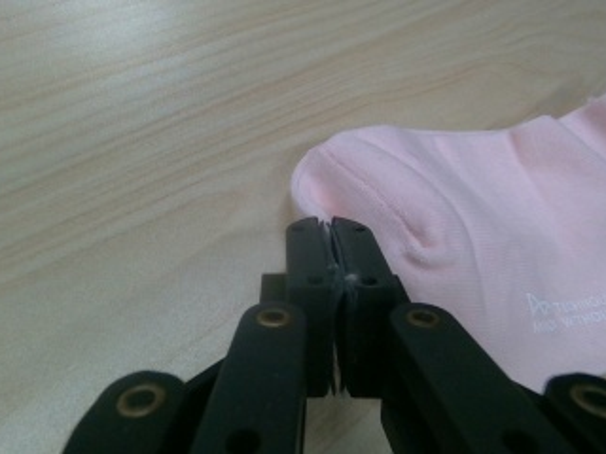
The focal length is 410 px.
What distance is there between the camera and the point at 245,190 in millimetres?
123

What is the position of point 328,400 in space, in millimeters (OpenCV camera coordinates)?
(6, 42, 100)

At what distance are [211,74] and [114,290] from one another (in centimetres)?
8.1

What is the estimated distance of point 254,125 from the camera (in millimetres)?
134

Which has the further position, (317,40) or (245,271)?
(317,40)

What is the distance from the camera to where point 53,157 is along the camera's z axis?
4.54 inches

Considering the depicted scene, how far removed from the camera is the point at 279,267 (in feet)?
0.373

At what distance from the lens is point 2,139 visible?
11.4 centimetres

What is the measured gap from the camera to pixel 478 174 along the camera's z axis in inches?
4.93

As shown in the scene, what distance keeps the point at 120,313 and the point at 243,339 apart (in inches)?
1.98

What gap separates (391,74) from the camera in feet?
0.519

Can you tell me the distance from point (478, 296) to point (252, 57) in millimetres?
110

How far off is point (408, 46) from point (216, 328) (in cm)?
13.4

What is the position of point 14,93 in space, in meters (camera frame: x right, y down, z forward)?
(-0.090, -0.041, 0.122)

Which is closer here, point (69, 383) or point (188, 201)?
point (69, 383)

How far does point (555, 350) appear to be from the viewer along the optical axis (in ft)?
0.323

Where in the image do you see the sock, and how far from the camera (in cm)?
[529,227], 11.6 cm

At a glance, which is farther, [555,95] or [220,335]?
[555,95]
